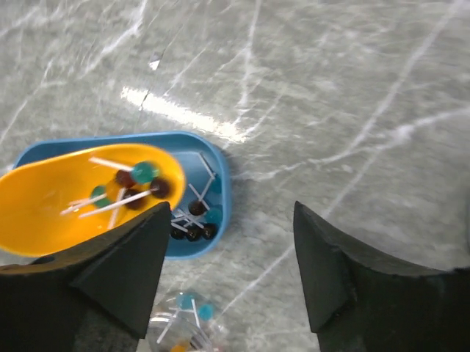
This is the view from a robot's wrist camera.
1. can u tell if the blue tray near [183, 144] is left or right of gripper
left
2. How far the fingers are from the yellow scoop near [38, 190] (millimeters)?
126 millimeters
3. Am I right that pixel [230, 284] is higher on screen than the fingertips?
no
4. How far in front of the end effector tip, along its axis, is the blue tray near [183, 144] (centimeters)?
10 centimeters
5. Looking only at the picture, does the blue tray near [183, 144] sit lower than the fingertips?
no
